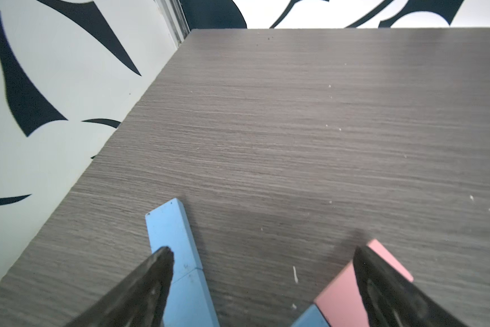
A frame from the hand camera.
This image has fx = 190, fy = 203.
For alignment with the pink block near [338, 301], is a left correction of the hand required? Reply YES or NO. NO.
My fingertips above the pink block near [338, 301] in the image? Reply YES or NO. YES.
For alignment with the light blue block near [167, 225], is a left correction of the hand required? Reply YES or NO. YES.
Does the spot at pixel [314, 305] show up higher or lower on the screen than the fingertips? Lower.
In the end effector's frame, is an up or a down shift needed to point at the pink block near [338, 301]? Down.
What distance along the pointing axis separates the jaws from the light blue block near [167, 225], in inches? Approximately 1.9 inches.
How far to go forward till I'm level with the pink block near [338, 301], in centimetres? Approximately 0.6 centimetres.
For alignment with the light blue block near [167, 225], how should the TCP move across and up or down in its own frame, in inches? 2.9 inches to the left and 1.2 inches down.
